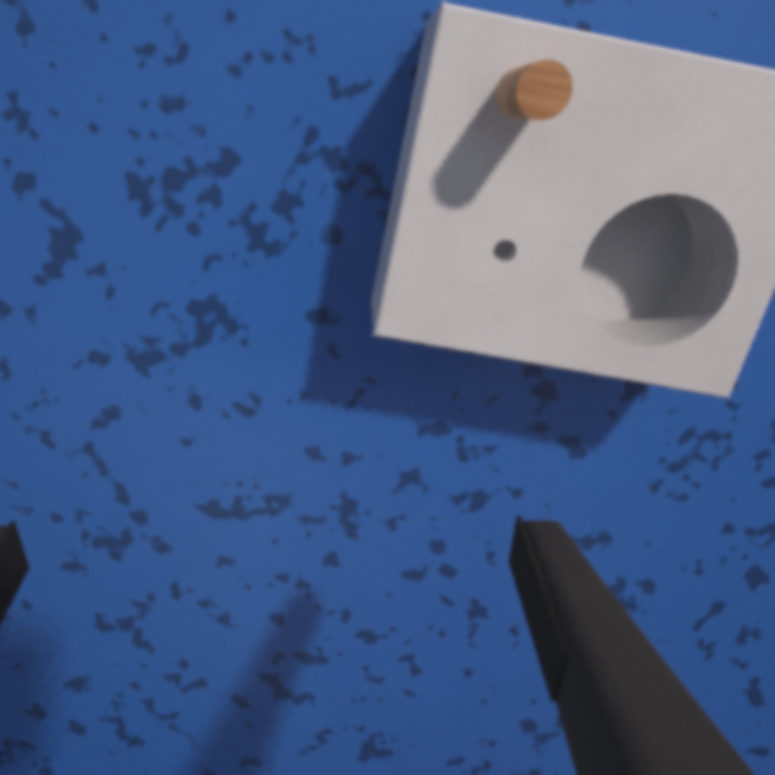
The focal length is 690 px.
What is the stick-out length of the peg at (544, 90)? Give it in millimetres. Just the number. 17
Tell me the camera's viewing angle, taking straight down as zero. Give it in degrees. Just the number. 22
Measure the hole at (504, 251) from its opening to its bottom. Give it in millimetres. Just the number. 4
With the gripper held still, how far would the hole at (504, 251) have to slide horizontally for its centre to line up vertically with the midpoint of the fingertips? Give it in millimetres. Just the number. 57
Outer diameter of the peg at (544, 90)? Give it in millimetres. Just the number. 9
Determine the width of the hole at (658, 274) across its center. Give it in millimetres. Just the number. 30
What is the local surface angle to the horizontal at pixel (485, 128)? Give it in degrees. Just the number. 0
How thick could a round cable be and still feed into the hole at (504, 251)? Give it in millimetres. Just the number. 4
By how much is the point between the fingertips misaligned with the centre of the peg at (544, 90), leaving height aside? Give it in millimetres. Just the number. 79
